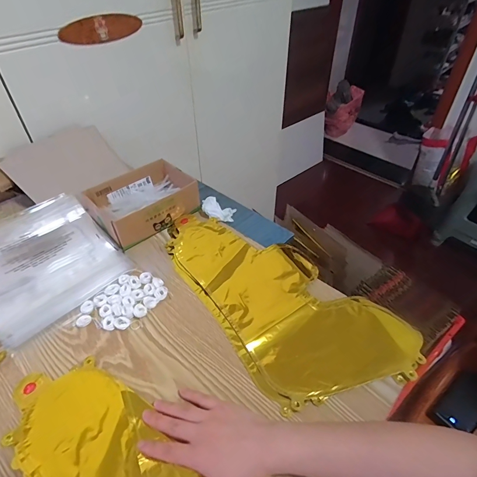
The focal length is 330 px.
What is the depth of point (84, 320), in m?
0.477
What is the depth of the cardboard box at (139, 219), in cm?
63.8
